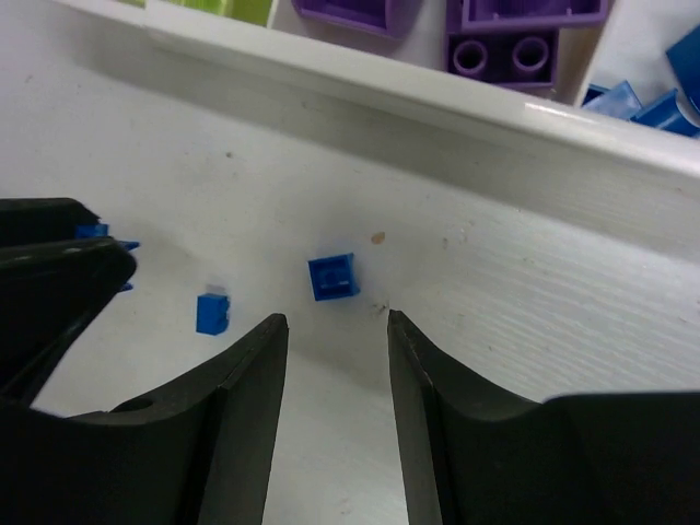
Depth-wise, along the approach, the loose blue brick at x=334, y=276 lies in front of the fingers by 0.8 inches.
